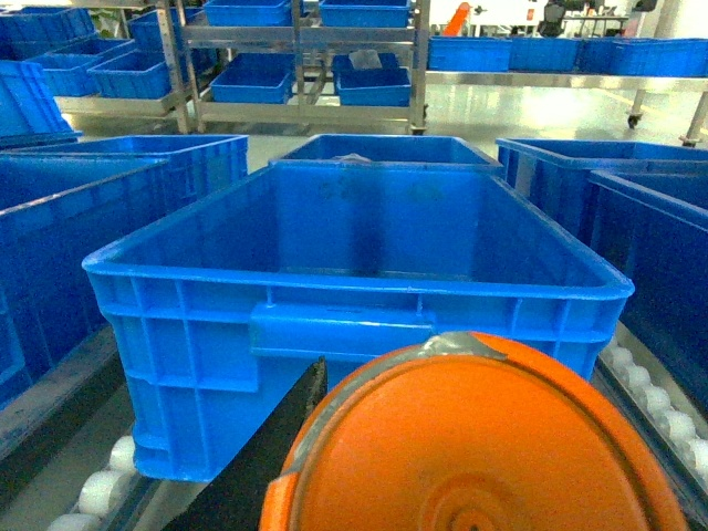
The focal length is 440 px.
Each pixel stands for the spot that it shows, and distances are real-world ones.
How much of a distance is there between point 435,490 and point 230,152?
99.4cm

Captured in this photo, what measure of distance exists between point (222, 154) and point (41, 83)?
0.50 meters

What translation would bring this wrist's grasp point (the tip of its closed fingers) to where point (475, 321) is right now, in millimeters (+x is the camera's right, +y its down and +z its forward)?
(55, 3, 147)

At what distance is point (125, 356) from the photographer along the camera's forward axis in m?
0.28

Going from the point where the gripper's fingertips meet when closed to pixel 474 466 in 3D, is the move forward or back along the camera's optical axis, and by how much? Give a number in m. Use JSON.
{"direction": "back", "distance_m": 0.026}

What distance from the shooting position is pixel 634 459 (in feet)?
0.24

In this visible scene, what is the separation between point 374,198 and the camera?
63.8 centimetres

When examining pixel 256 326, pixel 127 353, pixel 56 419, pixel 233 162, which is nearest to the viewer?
pixel 256 326

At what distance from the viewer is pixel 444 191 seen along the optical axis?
62.7 cm

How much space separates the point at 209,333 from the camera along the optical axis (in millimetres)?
263

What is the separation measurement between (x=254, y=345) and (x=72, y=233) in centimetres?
32.7

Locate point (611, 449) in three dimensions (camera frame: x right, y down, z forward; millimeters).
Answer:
(42, 29, 73)

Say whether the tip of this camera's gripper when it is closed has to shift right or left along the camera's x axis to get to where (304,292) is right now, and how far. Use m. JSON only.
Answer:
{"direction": "left", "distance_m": 0.040}

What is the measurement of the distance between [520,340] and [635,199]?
36.4cm

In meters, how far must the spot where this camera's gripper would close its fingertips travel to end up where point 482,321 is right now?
0.16

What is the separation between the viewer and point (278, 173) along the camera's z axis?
63.2cm

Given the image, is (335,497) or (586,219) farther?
(586,219)

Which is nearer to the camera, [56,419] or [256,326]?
[256,326]

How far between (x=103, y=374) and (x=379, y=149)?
2.635 feet

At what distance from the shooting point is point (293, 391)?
85 millimetres

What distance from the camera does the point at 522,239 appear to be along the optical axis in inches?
16.76

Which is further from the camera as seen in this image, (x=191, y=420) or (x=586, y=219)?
(x=586, y=219)

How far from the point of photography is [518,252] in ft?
1.44

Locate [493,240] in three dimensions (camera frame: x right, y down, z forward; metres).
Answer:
(0.163, -0.043, 0.545)

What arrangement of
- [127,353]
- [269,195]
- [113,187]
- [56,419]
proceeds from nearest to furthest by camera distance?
1. [127,353]
2. [56,419]
3. [113,187]
4. [269,195]

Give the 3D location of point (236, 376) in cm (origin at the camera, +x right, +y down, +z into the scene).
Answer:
(-7.7, 6.3, 27.5)

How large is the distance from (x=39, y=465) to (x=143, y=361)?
0.519 feet
